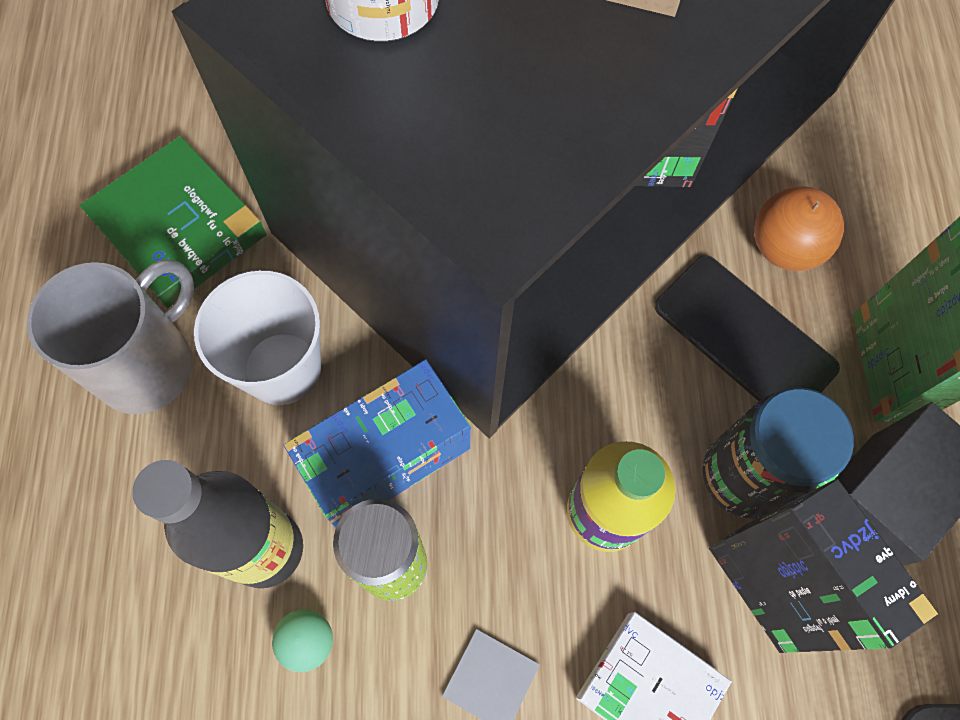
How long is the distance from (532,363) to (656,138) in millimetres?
265

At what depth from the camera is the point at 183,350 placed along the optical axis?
0.676m

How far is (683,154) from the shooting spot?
703 mm

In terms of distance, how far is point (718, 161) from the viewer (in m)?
0.761

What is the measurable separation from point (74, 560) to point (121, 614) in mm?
57

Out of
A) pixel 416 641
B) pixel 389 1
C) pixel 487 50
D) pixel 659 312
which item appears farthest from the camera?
pixel 659 312

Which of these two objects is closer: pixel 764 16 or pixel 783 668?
pixel 764 16

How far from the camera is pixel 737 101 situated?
30.85 inches

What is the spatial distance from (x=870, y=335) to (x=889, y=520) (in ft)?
0.603

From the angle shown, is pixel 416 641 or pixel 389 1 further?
pixel 416 641

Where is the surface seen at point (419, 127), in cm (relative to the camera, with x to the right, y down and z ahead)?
(-3.3, -12.9, 46.5)

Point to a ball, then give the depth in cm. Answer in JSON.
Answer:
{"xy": [302, 640], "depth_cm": 58.4}

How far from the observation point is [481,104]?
47.1 centimetres

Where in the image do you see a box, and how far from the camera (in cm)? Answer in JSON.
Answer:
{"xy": [909, 482], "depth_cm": 57.6}

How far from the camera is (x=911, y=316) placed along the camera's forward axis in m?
0.627

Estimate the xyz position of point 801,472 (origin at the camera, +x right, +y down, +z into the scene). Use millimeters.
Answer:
(207, 73, 542)

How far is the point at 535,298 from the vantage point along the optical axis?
712 millimetres

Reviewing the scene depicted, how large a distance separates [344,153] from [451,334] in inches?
5.41

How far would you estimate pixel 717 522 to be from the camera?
0.659 m
